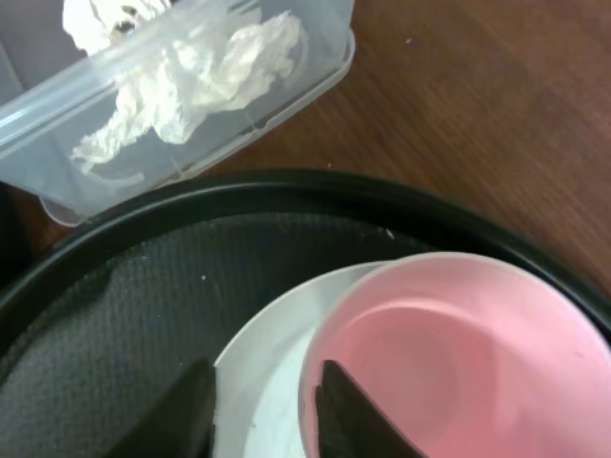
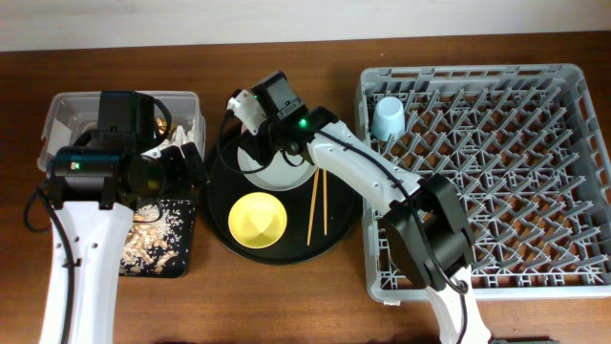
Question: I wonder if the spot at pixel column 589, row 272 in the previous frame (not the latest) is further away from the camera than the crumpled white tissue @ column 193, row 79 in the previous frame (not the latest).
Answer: yes

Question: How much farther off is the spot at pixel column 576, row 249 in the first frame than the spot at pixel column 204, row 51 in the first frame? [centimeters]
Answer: 5.5 centimeters

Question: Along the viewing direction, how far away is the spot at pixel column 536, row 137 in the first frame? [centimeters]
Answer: 22.6 centimeters

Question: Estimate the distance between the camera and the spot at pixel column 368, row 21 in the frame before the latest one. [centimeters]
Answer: 25.0 centimeters

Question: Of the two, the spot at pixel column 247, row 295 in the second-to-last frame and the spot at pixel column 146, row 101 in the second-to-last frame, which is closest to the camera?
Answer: the spot at pixel column 146, row 101 in the second-to-last frame

